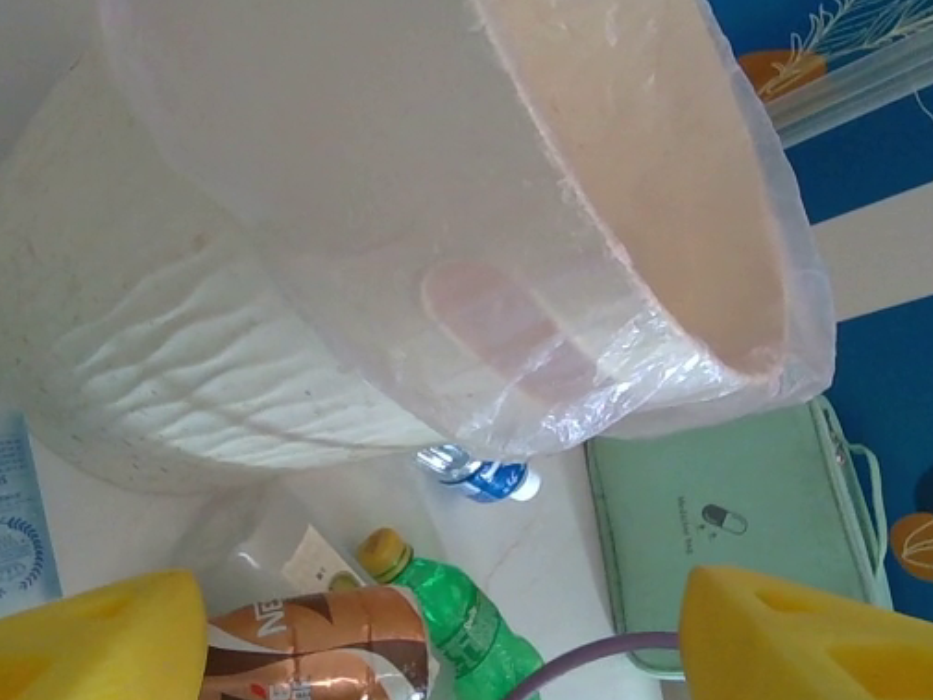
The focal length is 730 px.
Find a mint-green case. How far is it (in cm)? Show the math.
Pixel: (758, 492)
Edge pixels: (601, 533), (880, 499)
Apparent span = sqrt((880 - 601)^2 + (533 - 499)^2) = 281 px
Physical span ≈ 24.4 cm
Depth = focal length * physical span / apparent span = 730 * 24.4 / 281 = 63.4 cm
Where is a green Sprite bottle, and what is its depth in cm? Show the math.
Pixel: (472, 636)
Edge pixels: (368, 537), (509, 691)
Apparent span = sqrt((509 - 368)^2 + (691 - 537)^2) = 209 px
Physical span ≈ 13.6 cm
Depth = focal length * physical span / apparent span = 730 * 13.6 / 209 = 47.5 cm
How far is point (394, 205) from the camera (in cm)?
17.3
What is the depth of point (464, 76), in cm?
15.0
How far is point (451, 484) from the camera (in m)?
0.539
